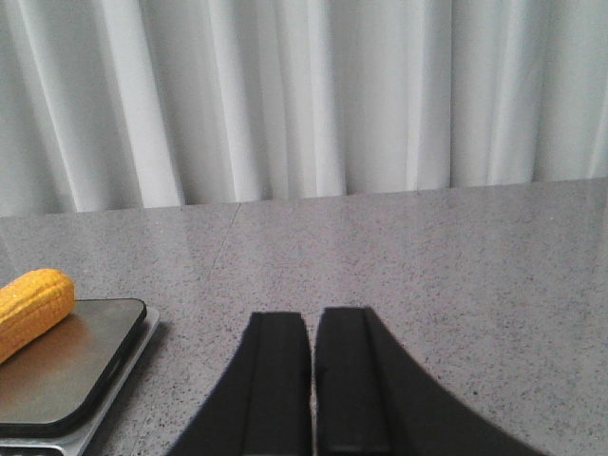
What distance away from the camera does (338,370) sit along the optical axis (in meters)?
0.09

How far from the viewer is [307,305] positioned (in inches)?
18.02

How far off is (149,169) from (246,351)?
0.69 metres

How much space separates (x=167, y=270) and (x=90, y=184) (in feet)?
0.94

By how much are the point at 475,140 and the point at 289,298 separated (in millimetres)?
407

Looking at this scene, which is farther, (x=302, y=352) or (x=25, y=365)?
(x=25, y=365)

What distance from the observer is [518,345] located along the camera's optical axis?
381 millimetres

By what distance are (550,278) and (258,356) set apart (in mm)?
457

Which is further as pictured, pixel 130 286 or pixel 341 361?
pixel 130 286

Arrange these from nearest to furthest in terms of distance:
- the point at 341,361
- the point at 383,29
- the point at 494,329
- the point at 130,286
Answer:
the point at 341,361 < the point at 494,329 < the point at 130,286 < the point at 383,29

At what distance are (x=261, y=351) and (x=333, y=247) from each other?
1.574 ft

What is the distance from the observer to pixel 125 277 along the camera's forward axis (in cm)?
54.2

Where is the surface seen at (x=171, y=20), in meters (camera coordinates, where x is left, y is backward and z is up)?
(0.181, -0.658, 0.274)

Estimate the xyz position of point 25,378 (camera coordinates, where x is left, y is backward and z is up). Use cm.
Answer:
(19.9, -34.0, -11.6)

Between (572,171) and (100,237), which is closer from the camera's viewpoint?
(100,237)

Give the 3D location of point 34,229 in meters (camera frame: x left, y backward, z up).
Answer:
(0.397, -0.704, -0.019)

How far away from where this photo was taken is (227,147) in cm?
72.2

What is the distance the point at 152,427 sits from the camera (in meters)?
0.33

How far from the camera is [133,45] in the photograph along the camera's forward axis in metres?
0.65

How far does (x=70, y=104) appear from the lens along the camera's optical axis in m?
0.69

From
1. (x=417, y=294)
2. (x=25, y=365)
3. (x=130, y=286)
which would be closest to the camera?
(x=25, y=365)

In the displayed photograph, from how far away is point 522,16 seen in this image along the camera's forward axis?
24.50 inches

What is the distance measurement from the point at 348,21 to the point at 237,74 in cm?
16.9
